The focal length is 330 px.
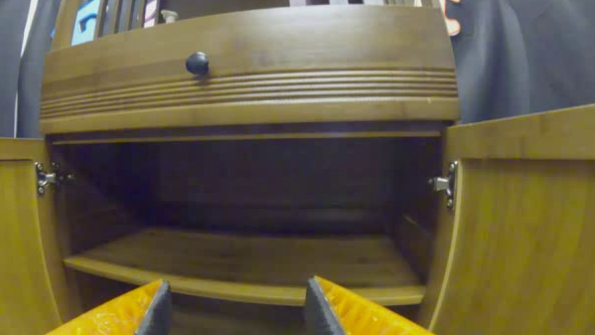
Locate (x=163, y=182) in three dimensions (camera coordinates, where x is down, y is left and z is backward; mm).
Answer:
(40, 299, -669)

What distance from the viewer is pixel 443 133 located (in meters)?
0.335

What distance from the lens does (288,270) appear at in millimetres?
453

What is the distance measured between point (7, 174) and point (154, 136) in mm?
219

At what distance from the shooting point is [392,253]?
526mm

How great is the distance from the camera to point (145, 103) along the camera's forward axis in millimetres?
337

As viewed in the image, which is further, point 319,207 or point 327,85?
point 319,207

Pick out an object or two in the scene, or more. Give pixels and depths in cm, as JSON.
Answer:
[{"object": "small dark knob", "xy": [197, 64], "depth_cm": 32.1}, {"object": "single shelf", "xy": [245, 262], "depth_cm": 47.7}, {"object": "closed drawer", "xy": [250, 59], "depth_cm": 33.4}]

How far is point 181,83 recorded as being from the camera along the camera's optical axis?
336mm

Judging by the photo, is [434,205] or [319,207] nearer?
[434,205]

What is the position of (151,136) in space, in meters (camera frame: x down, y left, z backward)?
(-0.042, 0.172, -0.348)

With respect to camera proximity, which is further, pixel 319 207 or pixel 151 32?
pixel 319 207

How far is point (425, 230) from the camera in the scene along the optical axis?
411 mm

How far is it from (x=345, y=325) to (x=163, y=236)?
55.1 cm

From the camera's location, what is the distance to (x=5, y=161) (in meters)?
0.282

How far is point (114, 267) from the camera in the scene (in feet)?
1.309

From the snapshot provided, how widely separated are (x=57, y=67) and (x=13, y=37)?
837 millimetres

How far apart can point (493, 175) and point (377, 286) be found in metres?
0.239
